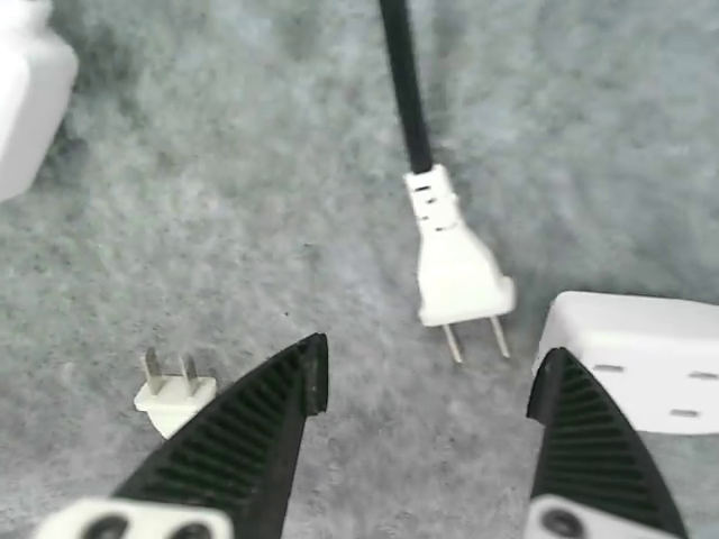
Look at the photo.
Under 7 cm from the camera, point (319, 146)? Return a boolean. False
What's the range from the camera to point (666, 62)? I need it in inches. Approximately 4 in.
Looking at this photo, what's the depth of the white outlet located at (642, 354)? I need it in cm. 12 cm.
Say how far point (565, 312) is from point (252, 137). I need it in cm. Around 9 cm, point to point.
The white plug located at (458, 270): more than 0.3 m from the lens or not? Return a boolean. False
